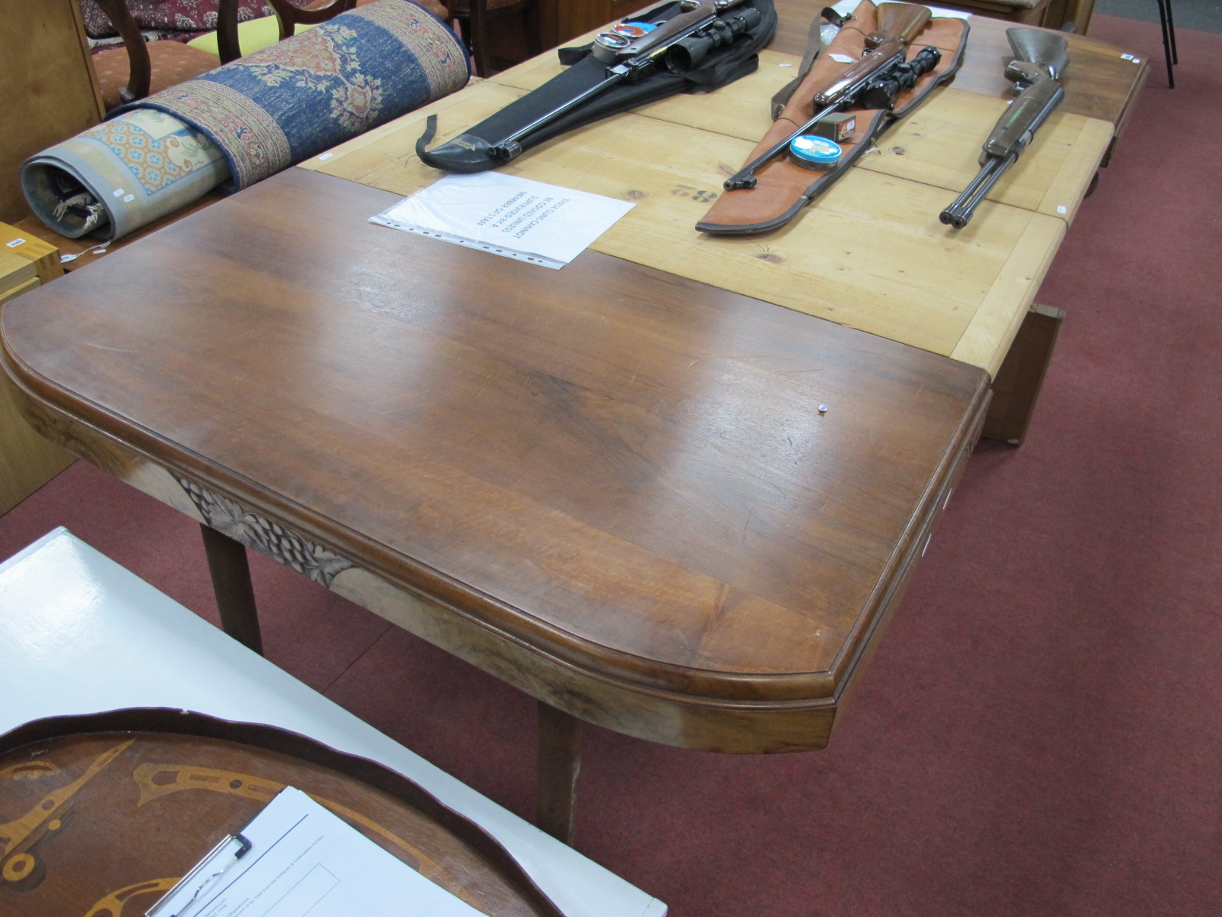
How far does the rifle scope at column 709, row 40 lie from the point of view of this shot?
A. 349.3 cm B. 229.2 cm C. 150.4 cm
B
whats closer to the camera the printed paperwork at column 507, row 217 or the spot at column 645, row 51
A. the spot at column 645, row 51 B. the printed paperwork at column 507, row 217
B
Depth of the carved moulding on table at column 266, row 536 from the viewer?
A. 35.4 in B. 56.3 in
B
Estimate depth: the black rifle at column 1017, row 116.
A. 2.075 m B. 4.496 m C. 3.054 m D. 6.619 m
A
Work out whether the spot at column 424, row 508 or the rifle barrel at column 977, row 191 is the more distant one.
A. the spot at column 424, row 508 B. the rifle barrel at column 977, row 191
B
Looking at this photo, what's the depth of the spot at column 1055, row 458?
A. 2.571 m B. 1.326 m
A
